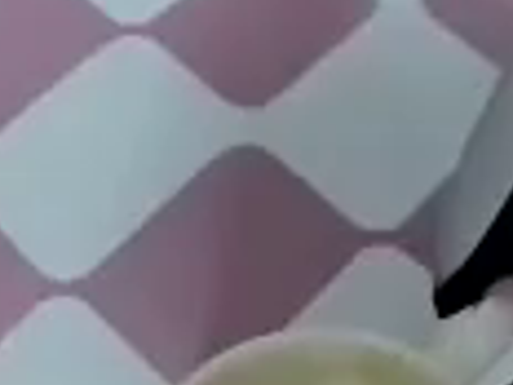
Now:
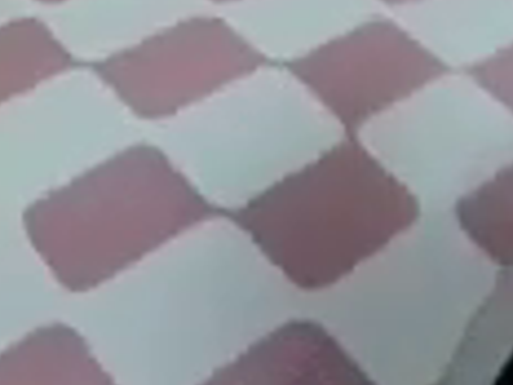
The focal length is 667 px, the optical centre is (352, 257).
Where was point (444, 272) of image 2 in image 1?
[417, 72]
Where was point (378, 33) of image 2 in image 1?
out of view
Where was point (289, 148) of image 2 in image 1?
out of view
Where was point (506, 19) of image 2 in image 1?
out of view
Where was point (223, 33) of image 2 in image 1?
out of view
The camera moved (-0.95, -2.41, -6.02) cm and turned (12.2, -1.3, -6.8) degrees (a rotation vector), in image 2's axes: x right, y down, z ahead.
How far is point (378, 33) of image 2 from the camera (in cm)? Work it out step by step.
Same point in image 1: out of view, so can't triangulate
Depth by eye ≈ 42.1 cm
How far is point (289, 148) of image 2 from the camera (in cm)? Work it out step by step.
Same point in image 1: out of view, so can't triangulate
Depth by eye ≈ 36.5 cm
